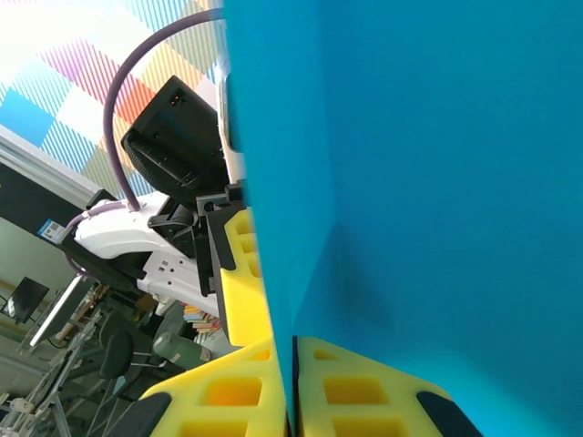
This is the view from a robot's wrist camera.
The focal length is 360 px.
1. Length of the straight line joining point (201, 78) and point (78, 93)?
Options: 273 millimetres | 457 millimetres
273 millimetres
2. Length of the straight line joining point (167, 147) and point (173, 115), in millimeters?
22 millimetres
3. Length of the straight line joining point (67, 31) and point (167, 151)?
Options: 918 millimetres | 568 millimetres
568 millimetres
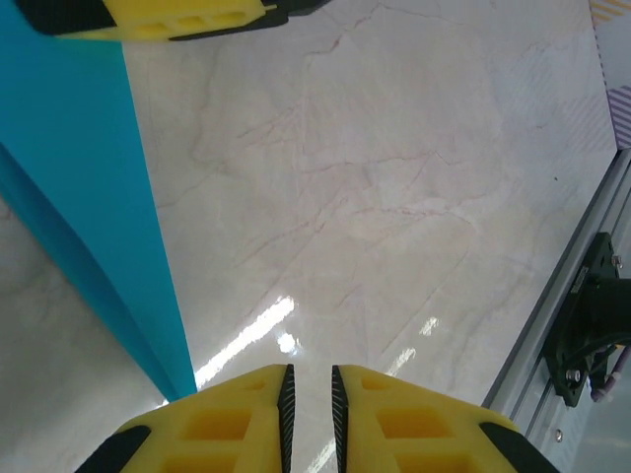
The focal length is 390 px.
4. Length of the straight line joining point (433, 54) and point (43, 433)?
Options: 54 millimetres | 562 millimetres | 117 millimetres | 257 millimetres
257 millimetres
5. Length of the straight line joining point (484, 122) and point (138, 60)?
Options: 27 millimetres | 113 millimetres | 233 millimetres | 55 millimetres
233 millimetres
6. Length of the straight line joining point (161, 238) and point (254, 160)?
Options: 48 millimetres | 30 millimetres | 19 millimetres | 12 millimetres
48 millimetres
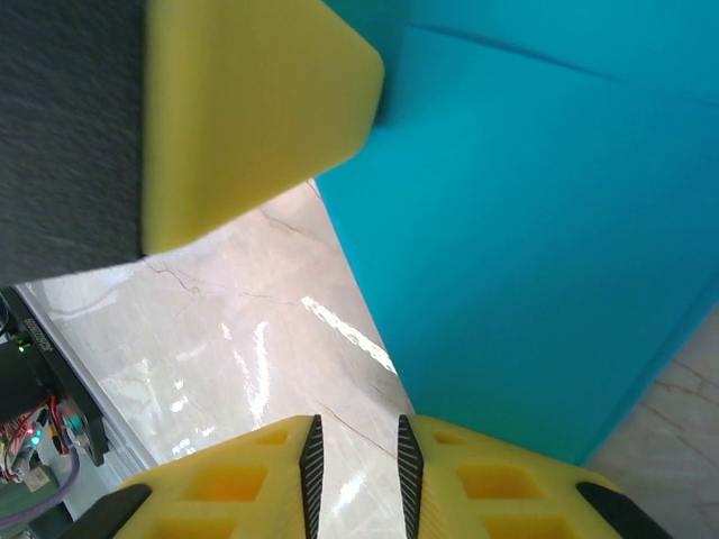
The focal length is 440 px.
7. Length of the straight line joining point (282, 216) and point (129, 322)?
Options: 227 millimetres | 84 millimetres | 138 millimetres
138 millimetres
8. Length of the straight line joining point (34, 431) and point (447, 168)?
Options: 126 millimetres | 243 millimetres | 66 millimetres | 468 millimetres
468 millimetres
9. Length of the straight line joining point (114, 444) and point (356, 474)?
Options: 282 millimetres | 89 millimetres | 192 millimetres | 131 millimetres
282 millimetres
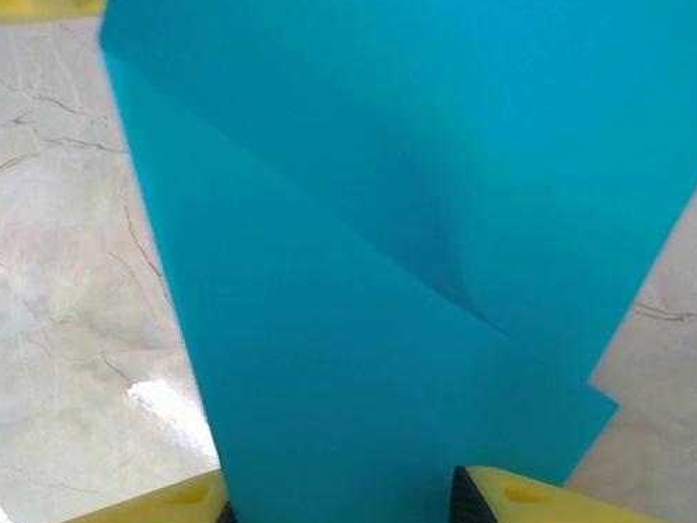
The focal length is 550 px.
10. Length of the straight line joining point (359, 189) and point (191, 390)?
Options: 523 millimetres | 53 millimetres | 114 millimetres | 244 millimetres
53 millimetres
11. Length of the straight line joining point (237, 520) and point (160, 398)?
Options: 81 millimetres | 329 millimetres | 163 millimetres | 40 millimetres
40 millimetres
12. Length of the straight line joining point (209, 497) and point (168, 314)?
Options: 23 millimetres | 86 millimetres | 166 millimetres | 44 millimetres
44 millimetres
